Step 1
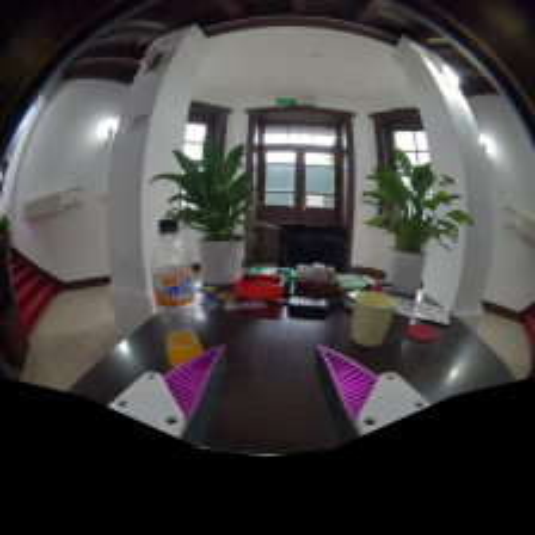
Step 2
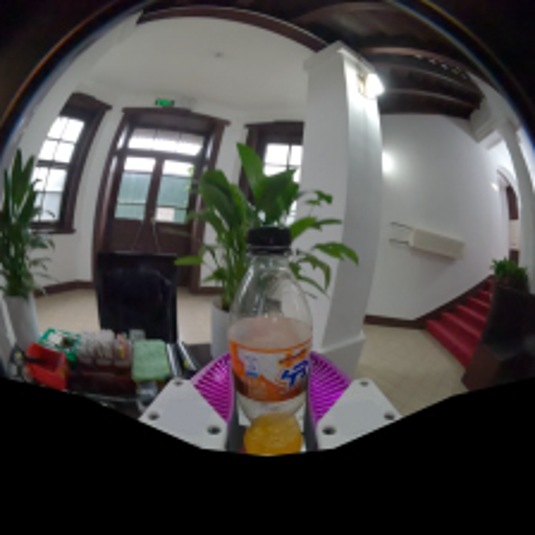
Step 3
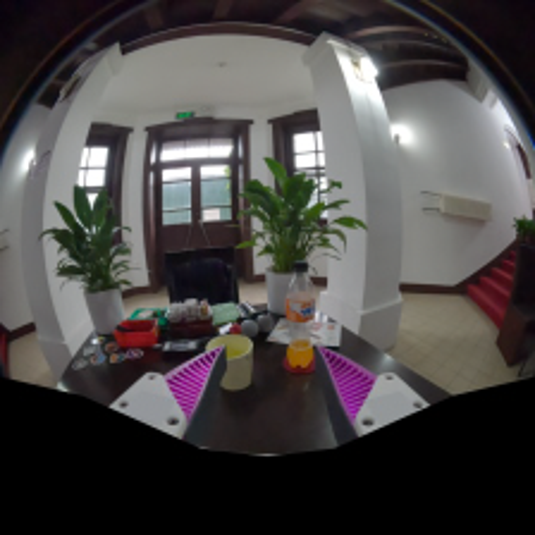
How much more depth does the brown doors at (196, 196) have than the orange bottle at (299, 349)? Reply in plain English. Measured from the camera, the brown doors at (196, 196) sit behind the orange bottle at (299, 349) by 122.4 inches.
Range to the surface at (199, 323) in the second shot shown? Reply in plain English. In camera coordinates, the surface at (199, 323) in the second shot shown has a depth of 87.4 inches.
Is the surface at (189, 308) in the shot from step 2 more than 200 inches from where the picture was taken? no
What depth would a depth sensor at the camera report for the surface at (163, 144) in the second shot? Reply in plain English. The surface at (163, 144) in the second shot has a depth from the camera of 112.2 inches.
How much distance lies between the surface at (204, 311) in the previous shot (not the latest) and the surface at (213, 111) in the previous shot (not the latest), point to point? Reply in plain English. From the surface at (204, 311) in the previous shot (not the latest) to the surface at (213, 111) in the previous shot (not the latest) it is 129.1 inches.
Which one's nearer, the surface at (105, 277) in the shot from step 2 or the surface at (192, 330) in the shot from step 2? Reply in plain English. Of the surface at (105, 277) in the shot from step 2 and the surface at (192, 330) in the shot from step 2, the lower depth value goes to the surface at (105, 277) in the shot from step 2.
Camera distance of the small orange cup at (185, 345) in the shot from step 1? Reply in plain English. From the lens, the small orange cup at (185, 345) in the shot from step 1 is about 11.6 inches away.
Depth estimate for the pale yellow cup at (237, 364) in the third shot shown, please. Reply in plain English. From the lens, the pale yellow cup at (237, 364) in the third shot shown is about 13.9 inches away.
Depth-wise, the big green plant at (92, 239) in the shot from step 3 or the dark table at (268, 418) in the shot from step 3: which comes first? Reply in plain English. Looking at the big green plant at (92, 239) in the shot from step 3 and the dark table at (268, 418) in the shot from step 3, the camera sits closer to the dark table.
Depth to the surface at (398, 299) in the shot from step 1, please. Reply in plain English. The distance between the camera and the surface at (398, 299) in the shot from step 1 comes out to 23.6 inches.
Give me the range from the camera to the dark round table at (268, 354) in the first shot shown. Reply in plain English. The depth of the dark round table at (268, 354) in the first shot shown is 14.2 inches.
